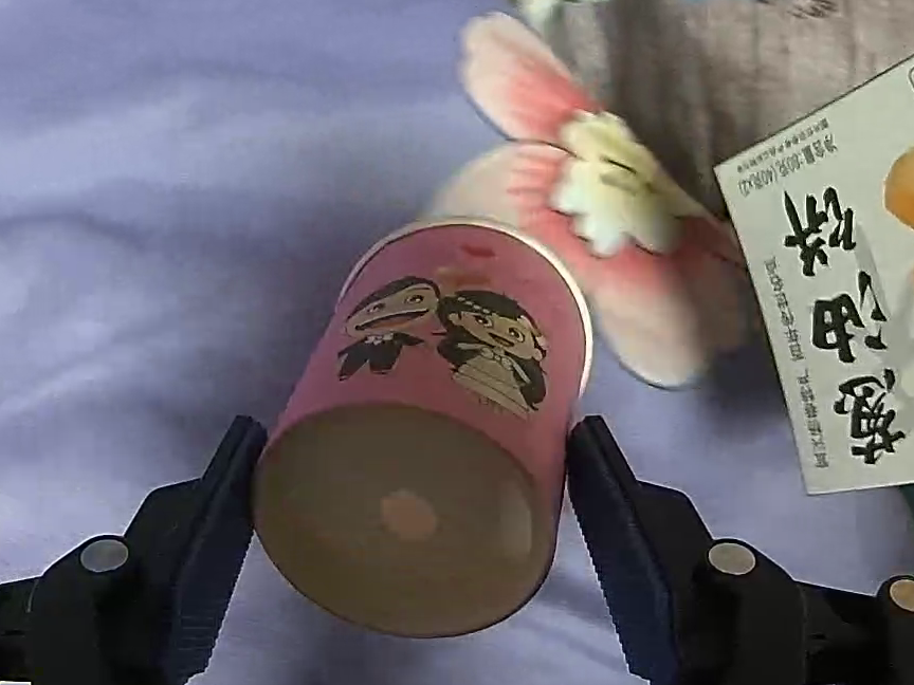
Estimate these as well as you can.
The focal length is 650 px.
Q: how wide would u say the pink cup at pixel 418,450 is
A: 4.6 centimeters
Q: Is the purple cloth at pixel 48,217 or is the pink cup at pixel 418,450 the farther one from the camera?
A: The purple cloth
